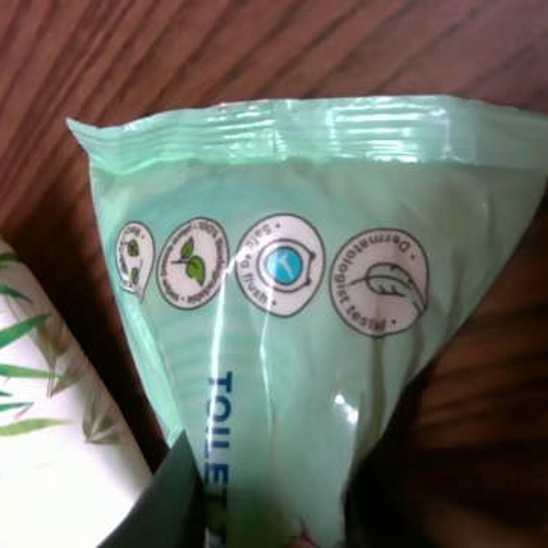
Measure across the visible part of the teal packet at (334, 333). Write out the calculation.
Real span: about 6.0 cm
Endpoints: (310, 101), (350, 476)
Span in pixels = sqrt((350 - 310)^2 + (476 - 101)^2) = 377 px
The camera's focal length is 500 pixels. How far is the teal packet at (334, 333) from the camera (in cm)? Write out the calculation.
Depth = focal length * real span / span in pixels = 500 * 6.0 / 377 = 8.0 cm
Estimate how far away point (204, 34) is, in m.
0.102
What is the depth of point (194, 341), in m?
0.078
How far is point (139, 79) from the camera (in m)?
0.114
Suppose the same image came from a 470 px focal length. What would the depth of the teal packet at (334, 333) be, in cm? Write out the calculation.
Depth = focal length * real span / span in pixels = 470 * 6.0 / 377 = 7.5 cm
